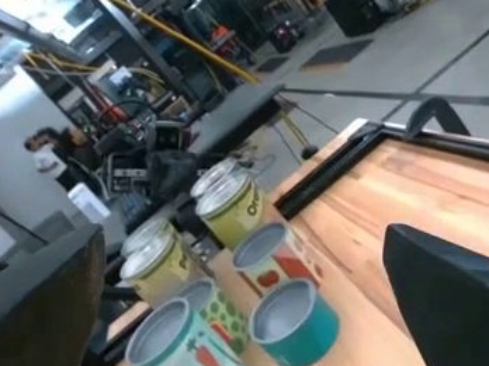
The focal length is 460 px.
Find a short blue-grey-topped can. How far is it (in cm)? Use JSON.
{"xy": [294, 321], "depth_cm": 34.9}
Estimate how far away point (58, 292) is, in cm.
8.0
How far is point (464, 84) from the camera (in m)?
2.748
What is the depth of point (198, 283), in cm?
43.7
